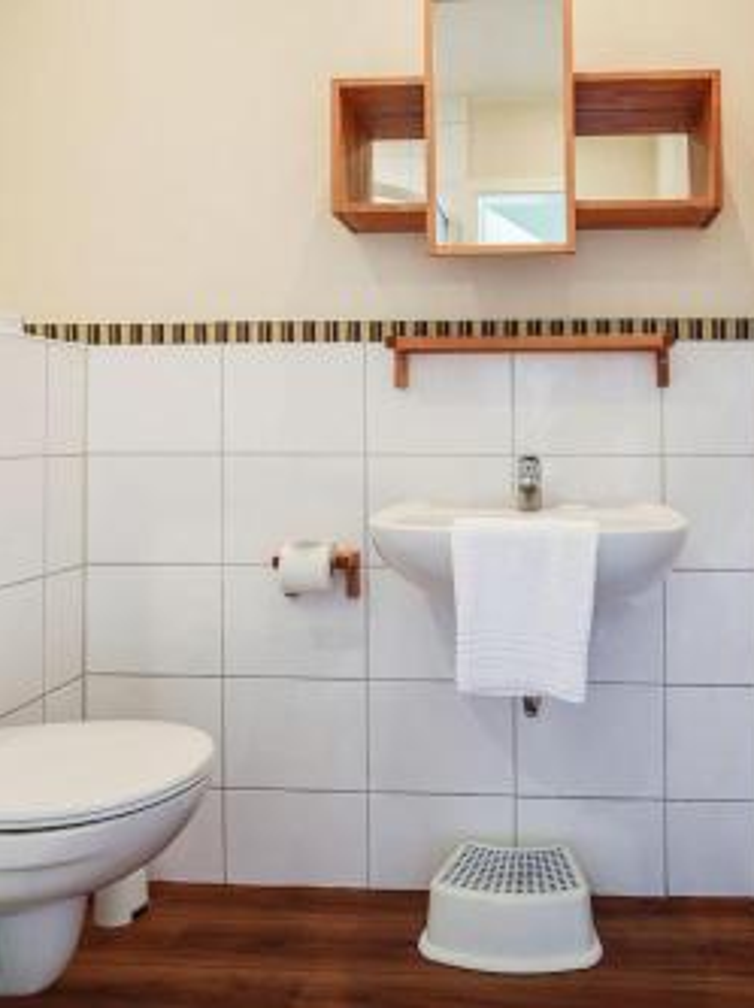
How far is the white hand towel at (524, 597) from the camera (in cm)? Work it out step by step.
Edges: (524, 515), (524, 698)
True size ≈ 29.8 cm
Apparent size = 698 - 515 = 183 px
Focal length ≈ 1000 px
Depth = focal length * true size / apparent size = 1000 * 29.8 / 183 = 162.8 cm
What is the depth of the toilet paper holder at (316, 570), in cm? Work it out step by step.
Edges: (271, 567), (362, 570)
True size ≈ 19.4 cm
Apparent size = sqrt((362 - 271)^2 + (570 - 567)^2) = 91 px
Depth = focal length * true size / apparent size = 1000 * 19.4 / 91 = 213.2 cm
